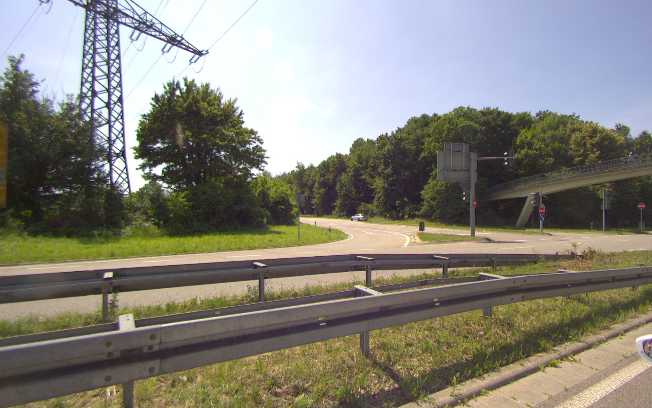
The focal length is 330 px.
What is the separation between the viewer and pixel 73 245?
540 inches

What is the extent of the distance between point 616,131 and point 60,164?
265 ft

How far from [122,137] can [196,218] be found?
11.4 m

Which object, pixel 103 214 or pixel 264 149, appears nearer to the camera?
pixel 103 214

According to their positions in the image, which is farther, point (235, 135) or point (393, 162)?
point (393, 162)

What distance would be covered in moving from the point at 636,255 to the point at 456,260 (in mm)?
6963

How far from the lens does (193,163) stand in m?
23.9

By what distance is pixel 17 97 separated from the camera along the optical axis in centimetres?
1862

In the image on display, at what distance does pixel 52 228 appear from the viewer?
16.9 metres

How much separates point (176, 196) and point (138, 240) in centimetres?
489

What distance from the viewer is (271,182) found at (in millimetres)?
38682

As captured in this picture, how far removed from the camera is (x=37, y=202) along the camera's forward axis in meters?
20.4

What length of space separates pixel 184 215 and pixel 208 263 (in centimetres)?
1225

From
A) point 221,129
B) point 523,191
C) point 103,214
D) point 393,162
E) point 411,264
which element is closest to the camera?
point 411,264

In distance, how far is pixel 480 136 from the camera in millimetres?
55021

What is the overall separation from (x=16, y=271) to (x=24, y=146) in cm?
1235

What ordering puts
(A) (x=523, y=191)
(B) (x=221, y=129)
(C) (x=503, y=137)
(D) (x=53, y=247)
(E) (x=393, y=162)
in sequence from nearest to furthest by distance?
(D) (x=53, y=247), (B) (x=221, y=129), (A) (x=523, y=191), (C) (x=503, y=137), (E) (x=393, y=162)

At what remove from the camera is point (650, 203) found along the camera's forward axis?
53.9 metres

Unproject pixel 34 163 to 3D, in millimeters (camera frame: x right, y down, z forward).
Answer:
(-16512, -2322, 18803)

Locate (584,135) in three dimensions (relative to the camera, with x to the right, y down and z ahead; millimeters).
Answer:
(38785, -10288, 50586)

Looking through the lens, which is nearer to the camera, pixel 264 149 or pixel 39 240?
pixel 39 240

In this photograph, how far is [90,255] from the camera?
40.3 ft

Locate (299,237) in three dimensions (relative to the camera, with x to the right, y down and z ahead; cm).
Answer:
(-178, 186, 2069)
